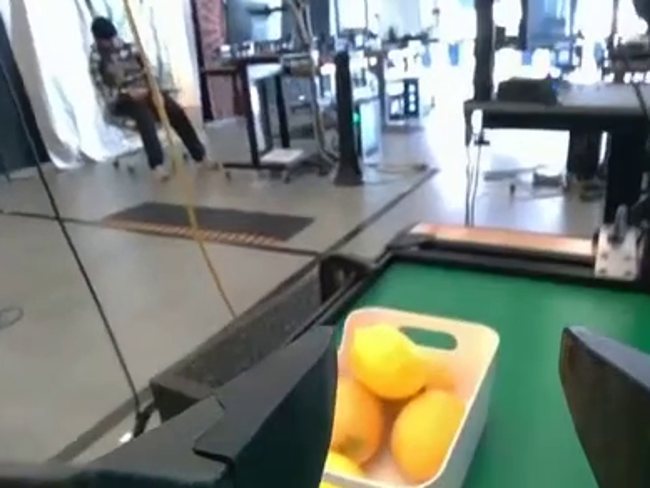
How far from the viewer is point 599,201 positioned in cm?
319.4

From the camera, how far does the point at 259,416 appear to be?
71mm

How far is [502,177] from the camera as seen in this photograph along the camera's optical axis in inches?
145.43

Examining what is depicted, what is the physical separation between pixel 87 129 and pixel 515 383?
5335 mm

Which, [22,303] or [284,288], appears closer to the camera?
[284,288]

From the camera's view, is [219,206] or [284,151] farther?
[284,151]

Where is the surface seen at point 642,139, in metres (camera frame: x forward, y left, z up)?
(1.109, -0.694, 0.231)

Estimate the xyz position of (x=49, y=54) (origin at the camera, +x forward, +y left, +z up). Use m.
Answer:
(4.881, 2.251, 1.562)

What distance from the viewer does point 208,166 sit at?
4.83 metres

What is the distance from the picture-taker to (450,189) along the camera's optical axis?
3729 millimetres

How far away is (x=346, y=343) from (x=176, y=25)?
16.796ft

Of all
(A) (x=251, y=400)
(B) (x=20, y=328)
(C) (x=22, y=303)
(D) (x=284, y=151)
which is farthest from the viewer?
(D) (x=284, y=151)

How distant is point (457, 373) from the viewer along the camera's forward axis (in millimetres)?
453

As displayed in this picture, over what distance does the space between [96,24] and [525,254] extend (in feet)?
15.81

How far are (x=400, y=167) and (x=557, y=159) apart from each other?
123.3cm

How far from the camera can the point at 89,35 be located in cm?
505.4

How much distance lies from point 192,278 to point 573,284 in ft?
7.78

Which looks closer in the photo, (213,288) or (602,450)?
(602,450)

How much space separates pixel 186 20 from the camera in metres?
5.04

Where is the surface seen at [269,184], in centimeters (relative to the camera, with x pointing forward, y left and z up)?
(423.4, 40.1, 44.5)

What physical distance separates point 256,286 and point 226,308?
0.21 m

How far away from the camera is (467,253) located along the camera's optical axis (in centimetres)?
76.9

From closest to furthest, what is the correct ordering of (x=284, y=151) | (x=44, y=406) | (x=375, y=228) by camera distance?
(x=44, y=406)
(x=375, y=228)
(x=284, y=151)
